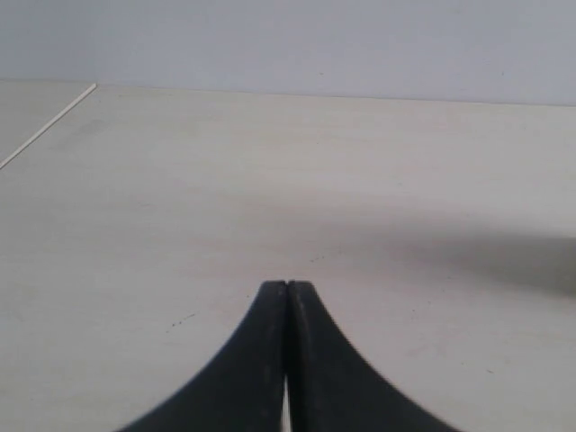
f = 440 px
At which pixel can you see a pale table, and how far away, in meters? column 271, row 180, 0.479 m
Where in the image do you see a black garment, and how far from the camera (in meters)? I'd need a view that shows the black garment, and this one doesn't.
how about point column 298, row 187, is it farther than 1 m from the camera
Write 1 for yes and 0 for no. 0
